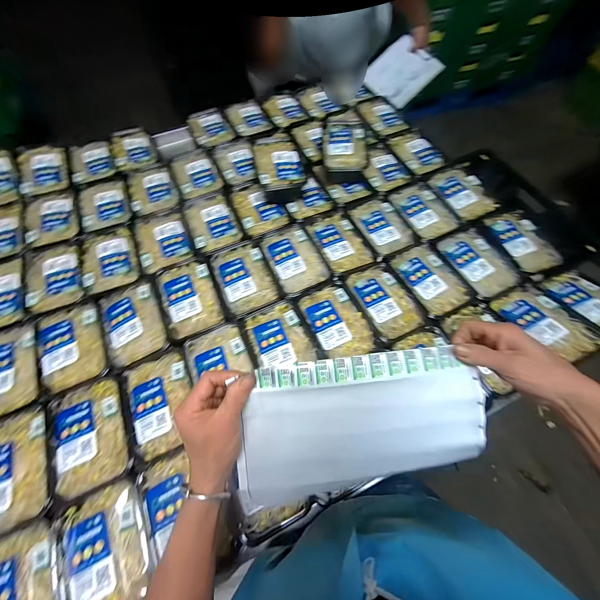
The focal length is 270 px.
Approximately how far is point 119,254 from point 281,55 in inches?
38.69

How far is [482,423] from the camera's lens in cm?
30.7

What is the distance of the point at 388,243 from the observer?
0.647m

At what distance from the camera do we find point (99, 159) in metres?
0.757

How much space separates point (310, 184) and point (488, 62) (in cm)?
190.9

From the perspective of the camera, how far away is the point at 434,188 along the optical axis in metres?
0.706

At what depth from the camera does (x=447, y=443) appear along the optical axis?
318 mm

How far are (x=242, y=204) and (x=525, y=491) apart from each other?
1589mm

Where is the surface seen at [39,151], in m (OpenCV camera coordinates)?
(-0.697, -0.397, 0.730)

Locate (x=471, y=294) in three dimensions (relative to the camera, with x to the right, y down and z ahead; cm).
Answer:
(36.7, -1.1, 58.6)

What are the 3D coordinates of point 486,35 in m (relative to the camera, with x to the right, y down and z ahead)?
(1.089, -1.547, 1.600)

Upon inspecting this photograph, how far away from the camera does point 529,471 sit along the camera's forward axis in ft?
3.772

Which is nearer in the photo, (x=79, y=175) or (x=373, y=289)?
(x=373, y=289)

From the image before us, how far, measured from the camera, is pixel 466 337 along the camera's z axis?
316 millimetres

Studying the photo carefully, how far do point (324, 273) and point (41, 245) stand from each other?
0.657 m

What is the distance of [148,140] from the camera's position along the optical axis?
80.2 centimetres

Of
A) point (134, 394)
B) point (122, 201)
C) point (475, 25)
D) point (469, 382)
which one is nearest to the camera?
point (469, 382)

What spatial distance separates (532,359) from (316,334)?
33.7 centimetres

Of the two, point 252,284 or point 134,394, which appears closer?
point 134,394

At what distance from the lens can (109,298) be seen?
585 mm

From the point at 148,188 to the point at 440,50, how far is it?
2003mm

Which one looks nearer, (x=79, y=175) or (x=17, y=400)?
(x=17, y=400)

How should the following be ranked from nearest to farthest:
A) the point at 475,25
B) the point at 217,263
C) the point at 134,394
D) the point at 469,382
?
1. the point at 469,382
2. the point at 134,394
3. the point at 217,263
4. the point at 475,25
